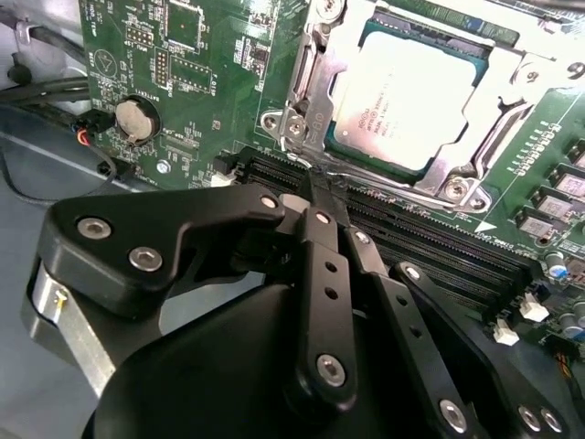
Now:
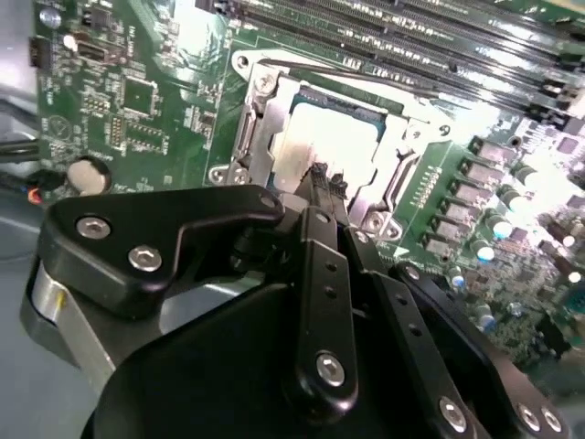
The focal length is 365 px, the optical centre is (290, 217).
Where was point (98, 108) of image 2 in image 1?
[141, 40]
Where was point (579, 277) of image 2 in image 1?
out of view
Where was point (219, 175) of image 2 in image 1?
[273, 122]
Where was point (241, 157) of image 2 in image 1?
[297, 102]
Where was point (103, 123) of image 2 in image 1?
[148, 59]
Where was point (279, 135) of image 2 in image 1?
[343, 75]
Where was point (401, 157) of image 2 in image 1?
[505, 108]
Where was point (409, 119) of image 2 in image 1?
[524, 54]
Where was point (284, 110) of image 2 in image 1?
[352, 41]
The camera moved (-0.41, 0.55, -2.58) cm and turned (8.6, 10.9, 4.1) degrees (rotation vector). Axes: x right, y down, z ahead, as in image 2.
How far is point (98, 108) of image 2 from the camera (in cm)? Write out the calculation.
Same point in image 1: (141, 40)
Lens distortion: small
With the camera's turn undone = (141, 40) rotated by (-8.6, -10.9, -4.1) degrees = (53, 103)
Shift in x = 53 − 98 = -45 px
Pixels from centre = 53 − 290 = -237 px
Depth = (focal length × move right − pixels from centre × move ahead) / shift = (365 × (-0.41) − (-237) × (-2.58)) / (-45) = (-149.65 − 611.46) / (-45) = -761.11 / (-45) = 16.9 cm
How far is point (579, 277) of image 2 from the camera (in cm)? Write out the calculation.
Same point in image 1: out of view, so can't triangulate
Depth by eye ≈ 18.1 cm
